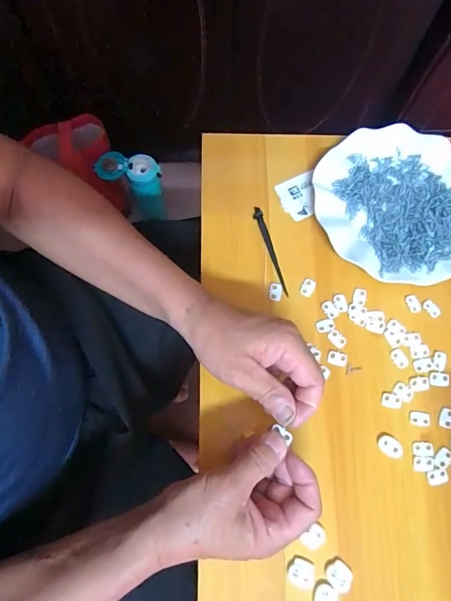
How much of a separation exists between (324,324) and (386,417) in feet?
0.345

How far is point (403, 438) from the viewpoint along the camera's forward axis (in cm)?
38.1

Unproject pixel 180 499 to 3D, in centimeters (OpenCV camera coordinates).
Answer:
(-3.3, 14.5, 29.5)

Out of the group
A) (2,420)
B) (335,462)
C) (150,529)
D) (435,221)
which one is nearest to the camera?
(150,529)

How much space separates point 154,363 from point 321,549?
0.258 m

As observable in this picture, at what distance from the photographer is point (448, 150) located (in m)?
0.447

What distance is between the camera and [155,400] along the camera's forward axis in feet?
1.572

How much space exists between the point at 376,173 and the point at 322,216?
94 mm

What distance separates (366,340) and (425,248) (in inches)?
4.56

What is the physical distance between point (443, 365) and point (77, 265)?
0.370m

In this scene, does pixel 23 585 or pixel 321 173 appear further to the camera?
pixel 321 173

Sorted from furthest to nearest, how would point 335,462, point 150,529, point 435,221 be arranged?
point 435,221, point 335,462, point 150,529

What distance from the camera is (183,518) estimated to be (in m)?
0.286

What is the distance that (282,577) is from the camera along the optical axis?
0.345 meters

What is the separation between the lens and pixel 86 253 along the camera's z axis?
0.362 m

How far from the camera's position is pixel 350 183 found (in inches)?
17.58

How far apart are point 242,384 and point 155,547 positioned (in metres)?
0.130

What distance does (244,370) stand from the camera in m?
0.313

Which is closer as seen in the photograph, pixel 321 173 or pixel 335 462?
pixel 335 462

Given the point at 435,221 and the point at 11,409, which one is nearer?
the point at 11,409

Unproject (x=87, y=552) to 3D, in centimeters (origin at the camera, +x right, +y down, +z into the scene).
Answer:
(-10.3, 18.8, 30.0)

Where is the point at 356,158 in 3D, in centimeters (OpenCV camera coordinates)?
(14.7, -15.9, 45.2)

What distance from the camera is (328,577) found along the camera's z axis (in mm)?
344
